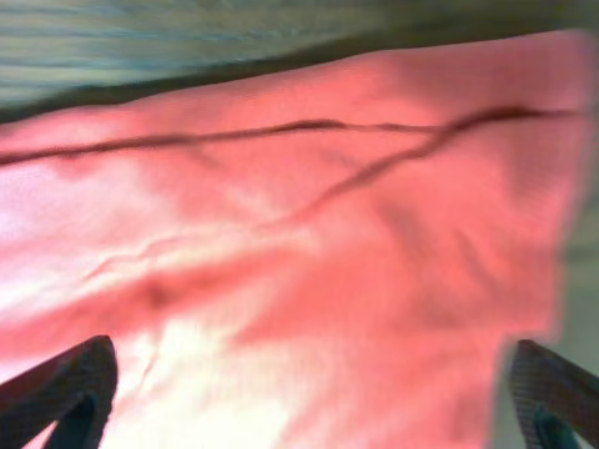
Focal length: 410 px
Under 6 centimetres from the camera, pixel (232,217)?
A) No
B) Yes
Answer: A
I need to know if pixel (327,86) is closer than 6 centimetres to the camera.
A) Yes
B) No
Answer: B
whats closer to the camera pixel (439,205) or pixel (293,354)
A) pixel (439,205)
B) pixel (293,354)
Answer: A
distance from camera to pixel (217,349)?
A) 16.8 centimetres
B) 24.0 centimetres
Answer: A
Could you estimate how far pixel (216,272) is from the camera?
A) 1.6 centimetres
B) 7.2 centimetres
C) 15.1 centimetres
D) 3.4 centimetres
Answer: C
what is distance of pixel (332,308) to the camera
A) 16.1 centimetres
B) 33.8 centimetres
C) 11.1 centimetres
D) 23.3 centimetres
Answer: A
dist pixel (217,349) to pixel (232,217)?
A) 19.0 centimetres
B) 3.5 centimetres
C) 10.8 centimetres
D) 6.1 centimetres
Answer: D
